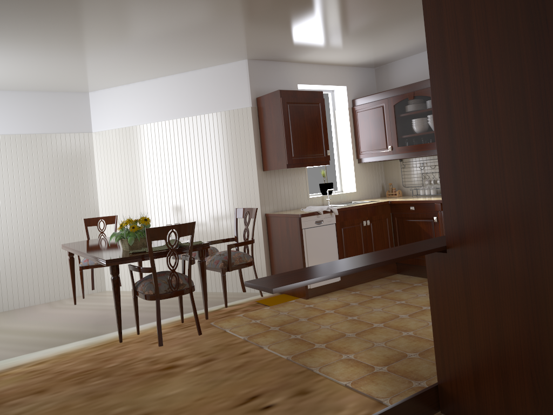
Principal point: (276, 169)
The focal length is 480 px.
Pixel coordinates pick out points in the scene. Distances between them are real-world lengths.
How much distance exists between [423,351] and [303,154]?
229 centimetres

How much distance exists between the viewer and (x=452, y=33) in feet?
6.76

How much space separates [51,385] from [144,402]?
31.4 inches

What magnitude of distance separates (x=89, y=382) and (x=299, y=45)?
11.0 ft

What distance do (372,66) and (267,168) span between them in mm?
2079

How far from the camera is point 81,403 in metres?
2.74

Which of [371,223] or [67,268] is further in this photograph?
[67,268]

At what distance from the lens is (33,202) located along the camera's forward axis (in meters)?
5.48

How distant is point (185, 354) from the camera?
11.1 feet

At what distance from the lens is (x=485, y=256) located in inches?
79.0

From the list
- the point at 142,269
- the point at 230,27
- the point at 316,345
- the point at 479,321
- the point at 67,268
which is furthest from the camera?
the point at 67,268

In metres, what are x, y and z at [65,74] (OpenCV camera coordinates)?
(-2.18, -0.98, 4.94)

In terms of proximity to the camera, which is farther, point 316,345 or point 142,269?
point 316,345

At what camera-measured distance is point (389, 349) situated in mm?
3096

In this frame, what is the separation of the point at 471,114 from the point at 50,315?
458 cm

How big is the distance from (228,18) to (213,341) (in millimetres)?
2475

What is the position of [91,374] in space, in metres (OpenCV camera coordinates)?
(-1.23, 1.36, 3.16)

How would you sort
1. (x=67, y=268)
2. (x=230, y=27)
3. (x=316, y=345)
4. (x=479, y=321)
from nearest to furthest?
1. (x=479, y=321)
2. (x=316, y=345)
3. (x=230, y=27)
4. (x=67, y=268)

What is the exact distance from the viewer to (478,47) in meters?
1.96

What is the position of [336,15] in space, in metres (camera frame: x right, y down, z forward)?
(0.49, -1.25, 3.89)

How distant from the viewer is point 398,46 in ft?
16.7

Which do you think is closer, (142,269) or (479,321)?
(479,321)

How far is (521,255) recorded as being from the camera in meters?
1.88
